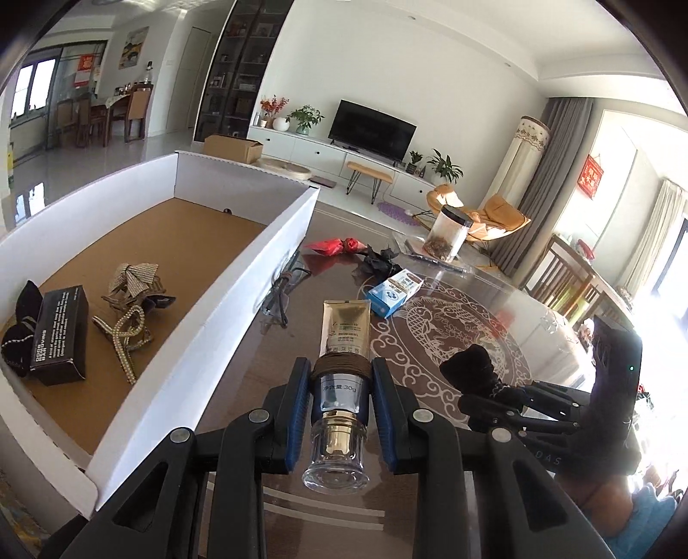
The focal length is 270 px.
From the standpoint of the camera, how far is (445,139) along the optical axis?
7.991ft

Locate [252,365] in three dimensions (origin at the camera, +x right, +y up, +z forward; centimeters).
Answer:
(-8.7, -6.9, 25.5)

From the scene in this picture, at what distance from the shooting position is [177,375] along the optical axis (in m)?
0.133

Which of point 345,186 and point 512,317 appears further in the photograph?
point 345,186

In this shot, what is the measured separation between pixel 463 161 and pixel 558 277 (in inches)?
65.17

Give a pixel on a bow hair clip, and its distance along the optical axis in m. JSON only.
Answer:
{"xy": [135, 279], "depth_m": 0.207}

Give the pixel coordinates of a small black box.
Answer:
(60, 335)

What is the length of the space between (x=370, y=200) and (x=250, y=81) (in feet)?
6.907

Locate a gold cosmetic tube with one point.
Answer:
(346,331)

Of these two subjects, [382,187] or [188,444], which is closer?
[188,444]

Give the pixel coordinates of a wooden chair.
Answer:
(567, 279)

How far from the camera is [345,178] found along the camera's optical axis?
2.718m

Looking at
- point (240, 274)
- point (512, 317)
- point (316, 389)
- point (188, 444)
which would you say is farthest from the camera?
point (512, 317)

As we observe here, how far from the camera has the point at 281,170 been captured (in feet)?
7.858

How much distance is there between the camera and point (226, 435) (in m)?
0.065

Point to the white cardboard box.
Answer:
(241, 296)

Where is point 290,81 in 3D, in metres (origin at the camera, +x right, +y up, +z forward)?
(-0.549, 2.511, 2.289)

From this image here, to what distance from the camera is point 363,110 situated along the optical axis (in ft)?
7.851

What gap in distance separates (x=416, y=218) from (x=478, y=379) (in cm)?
243.6

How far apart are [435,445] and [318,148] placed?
3.033m

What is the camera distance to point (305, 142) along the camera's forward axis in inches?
100.66

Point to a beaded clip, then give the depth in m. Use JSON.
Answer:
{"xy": [127, 339], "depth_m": 0.201}

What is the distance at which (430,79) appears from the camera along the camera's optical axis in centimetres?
206.0
